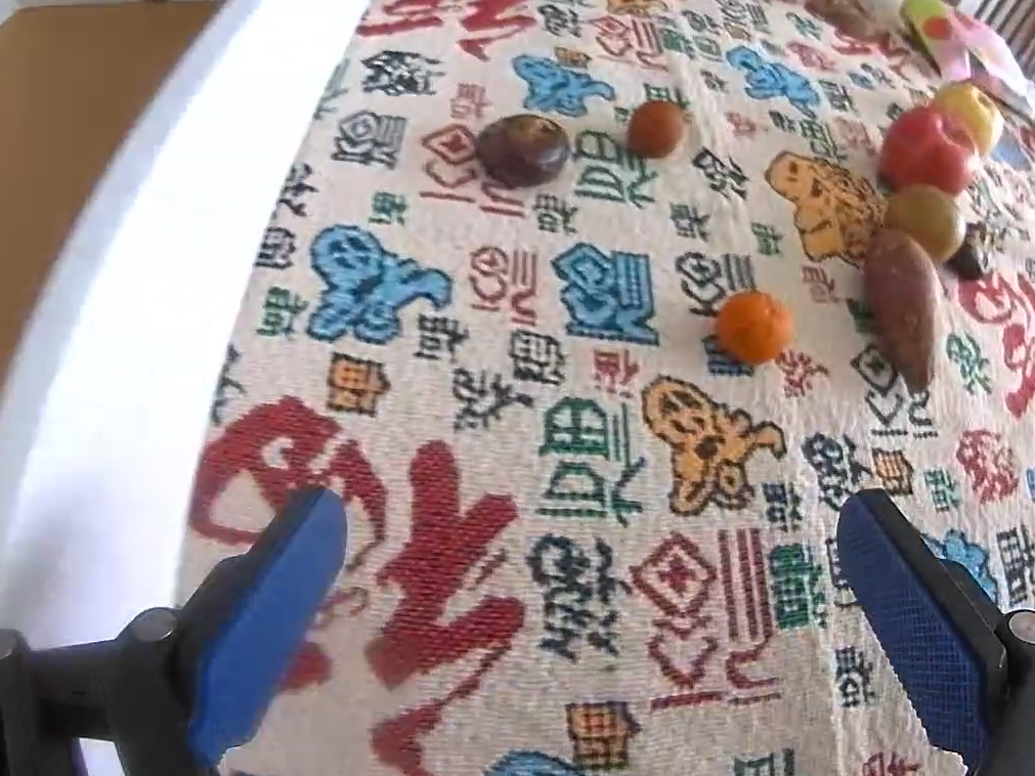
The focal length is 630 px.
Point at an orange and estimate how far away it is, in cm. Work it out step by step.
Location: (755, 328)
Edges: (718, 311), (788, 346)
Apparent size = √((788 − 718)² + (346 − 311)²) = 78 px
Actual size ≈ 3.4 cm
Depth = focal length × actual size ÷ apparent size = 630 × 3.4 ÷ 78 = 27.5 cm
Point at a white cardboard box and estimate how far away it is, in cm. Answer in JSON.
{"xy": [115, 211], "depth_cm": 12.1}
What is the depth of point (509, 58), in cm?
36.0
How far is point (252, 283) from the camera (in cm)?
23.2
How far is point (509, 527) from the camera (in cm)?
20.6
